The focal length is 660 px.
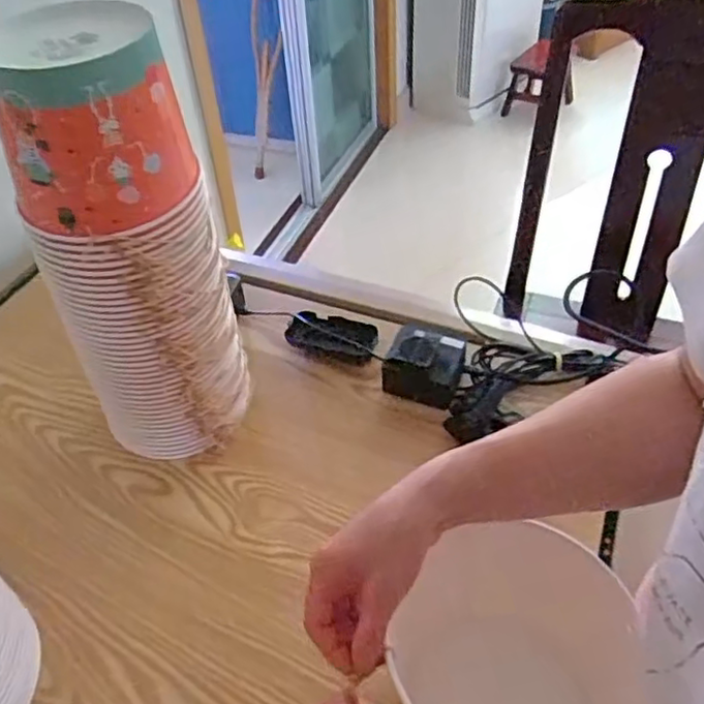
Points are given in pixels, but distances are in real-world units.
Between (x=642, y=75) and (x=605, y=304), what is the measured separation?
0.44 metres

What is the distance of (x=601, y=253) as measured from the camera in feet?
4.17

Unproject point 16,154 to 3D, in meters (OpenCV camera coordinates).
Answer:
(-0.251, -0.147, 0.465)

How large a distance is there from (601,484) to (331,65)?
6.933ft

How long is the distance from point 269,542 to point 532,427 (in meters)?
0.30

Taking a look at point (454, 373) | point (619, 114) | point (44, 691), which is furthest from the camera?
point (619, 114)

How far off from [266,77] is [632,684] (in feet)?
7.15

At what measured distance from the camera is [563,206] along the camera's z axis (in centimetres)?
248.5

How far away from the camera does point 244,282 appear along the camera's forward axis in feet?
2.89

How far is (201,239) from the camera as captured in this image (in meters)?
0.56

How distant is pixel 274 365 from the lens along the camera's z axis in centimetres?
80.8

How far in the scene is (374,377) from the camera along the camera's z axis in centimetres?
77.2

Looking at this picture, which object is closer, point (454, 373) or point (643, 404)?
point (643, 404)

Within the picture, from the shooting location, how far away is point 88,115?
435 mm

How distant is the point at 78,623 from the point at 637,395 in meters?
0.51

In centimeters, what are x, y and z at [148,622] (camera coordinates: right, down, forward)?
(-18.4, 24.1, 61.2)

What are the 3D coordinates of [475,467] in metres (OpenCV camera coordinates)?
(0.080, 0.075, 0.462)

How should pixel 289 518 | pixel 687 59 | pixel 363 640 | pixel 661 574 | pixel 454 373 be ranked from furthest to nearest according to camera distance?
pixel 687 59
pixel 454 373
pixel 289 518
pixel 363 640
pixel 661 574

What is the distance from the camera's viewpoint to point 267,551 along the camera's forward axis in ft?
2.12

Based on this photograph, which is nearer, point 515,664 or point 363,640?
point 363,640

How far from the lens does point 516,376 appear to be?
0.75m

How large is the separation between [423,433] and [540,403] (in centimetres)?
12.4

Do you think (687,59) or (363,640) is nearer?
(363,640)
